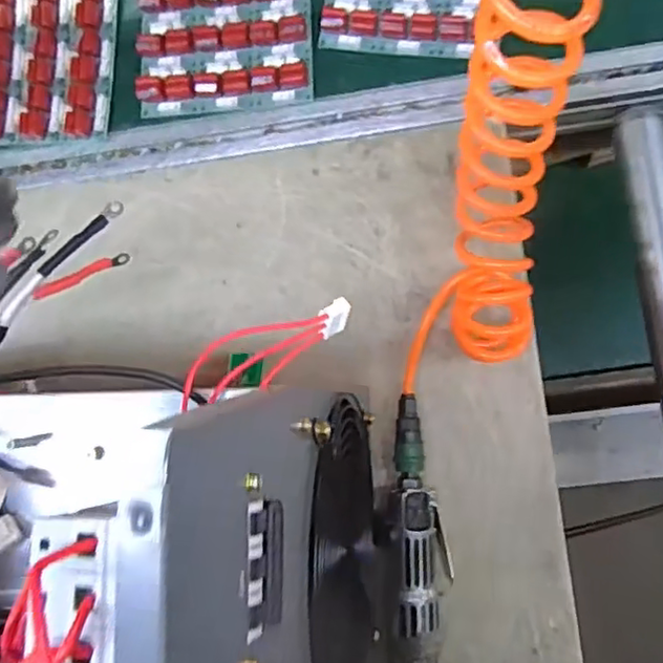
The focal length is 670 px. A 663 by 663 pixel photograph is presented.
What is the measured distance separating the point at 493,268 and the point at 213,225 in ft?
0.859

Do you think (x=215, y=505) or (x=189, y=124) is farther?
(x=189, y=124)

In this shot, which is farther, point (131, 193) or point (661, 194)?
point (131, 193)

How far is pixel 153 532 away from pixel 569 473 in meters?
0.702

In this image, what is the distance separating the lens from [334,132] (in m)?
0.617

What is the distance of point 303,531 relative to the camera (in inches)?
14.04

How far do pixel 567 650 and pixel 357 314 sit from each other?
32.5 cm

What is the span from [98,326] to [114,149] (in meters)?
0.175

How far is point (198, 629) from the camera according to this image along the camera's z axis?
8.84 inches

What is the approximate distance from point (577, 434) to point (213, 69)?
0.577 m

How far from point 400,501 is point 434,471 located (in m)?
0.054

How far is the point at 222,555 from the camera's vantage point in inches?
9.76

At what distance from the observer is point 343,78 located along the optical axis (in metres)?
0.612

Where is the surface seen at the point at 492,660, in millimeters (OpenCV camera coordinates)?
(132, 267, 544)

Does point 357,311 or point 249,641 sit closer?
point 249,641

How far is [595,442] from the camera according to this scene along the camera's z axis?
0.781 m

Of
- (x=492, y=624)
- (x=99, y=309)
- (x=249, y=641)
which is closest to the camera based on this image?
(x=249, y=641)

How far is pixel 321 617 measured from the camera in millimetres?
382

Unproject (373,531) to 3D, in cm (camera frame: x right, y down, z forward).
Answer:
(3.6, 16.3, 55.3)

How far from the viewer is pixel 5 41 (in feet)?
2.217

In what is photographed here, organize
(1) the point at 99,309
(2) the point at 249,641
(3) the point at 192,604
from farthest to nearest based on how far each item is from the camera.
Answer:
1. (1) the point at 99,309
2. (2) the point at 249,641
3. (3) the point at 192,604

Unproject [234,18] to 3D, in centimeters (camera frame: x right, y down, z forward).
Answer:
(-9.0, -29.6, 63.5)

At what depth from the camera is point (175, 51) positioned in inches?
25.30
